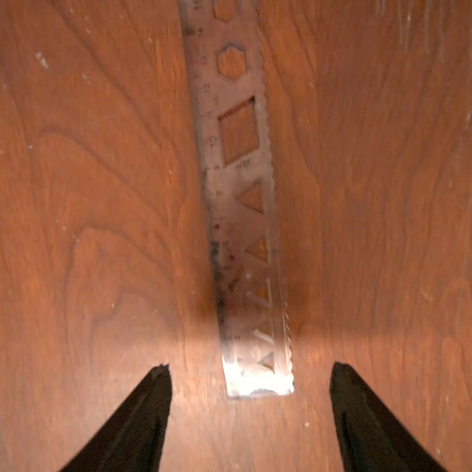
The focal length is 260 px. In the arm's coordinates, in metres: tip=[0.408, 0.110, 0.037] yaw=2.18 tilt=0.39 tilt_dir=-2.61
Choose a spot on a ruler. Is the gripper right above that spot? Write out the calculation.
Ruler: pixel (219, 23)
Where the gripper would land: (255, 348)
Gap right in the picture ≈ -0.016 m
Gap up in the picture ≈ 0.128 m
Picture right, in the arm's axes = (cos(yaw), sin(yaw)) = (cos(2.18), sin(2.18)) = (-0.572, 0.820)
Picture up, in the arm's axes = (-sin(yaw), cos(yaw)) = (-0.820, -0.572)
Move = gap right * picture right + gap up * picture up = -0.016 * (-0.572, 0.820) + 0.128 * (-0.820, -0.572) = (-0.096, -0.086) m
Goal = tip + move = (0.408, 0.110) + (-0.096, -0.086) = (0.312, 0.024) m
Distance to move = sqrt((-0.096)^2 + (-0.086)^2) = 0.129 m
Lined up (within 0.02 m)? 0.129 >= 0.02, so no
